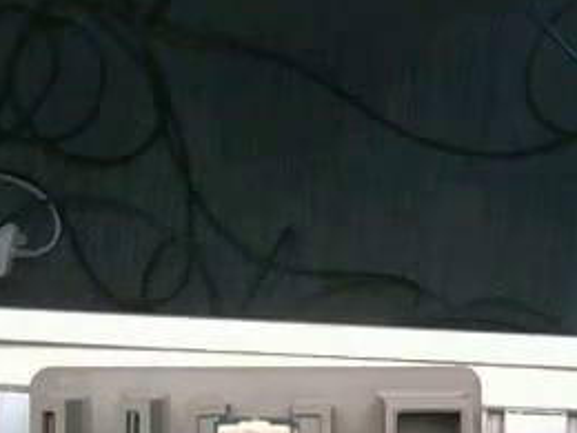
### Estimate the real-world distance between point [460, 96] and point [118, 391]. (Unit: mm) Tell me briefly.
The vector from point [460, 96] to point [118, 391] has a length of 969 mm.

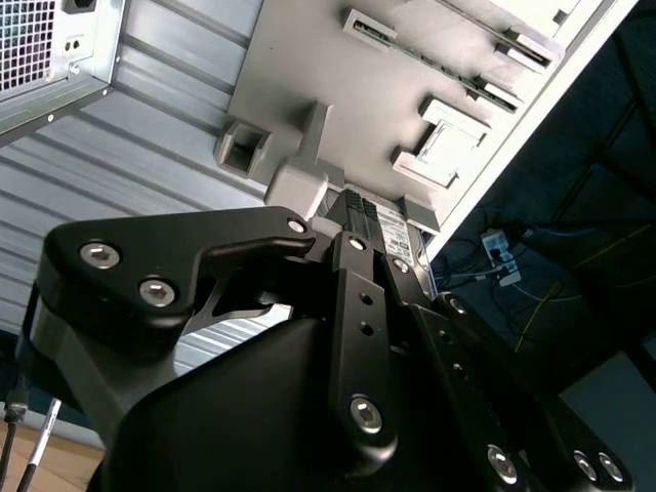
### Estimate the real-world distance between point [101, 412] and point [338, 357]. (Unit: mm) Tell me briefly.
The vector from point [101, 412] to point [338, 357] has a length of 40 mm.

